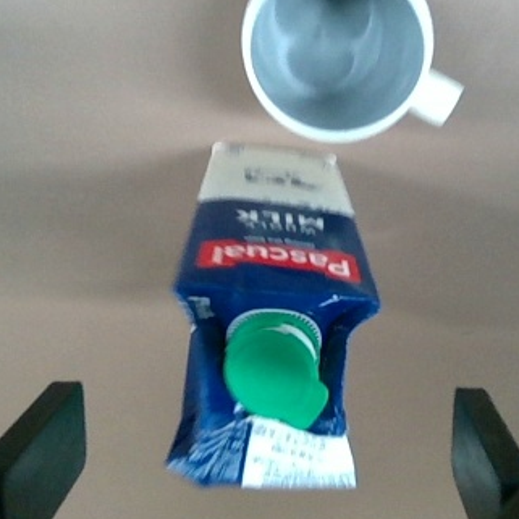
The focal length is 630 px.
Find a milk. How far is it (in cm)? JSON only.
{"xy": [272, 340], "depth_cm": 19.7}
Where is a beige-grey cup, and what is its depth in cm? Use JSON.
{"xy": [337, 41], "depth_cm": 36.2}
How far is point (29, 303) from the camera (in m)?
0.405
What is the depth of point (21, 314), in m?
0.407
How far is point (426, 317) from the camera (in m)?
0.425
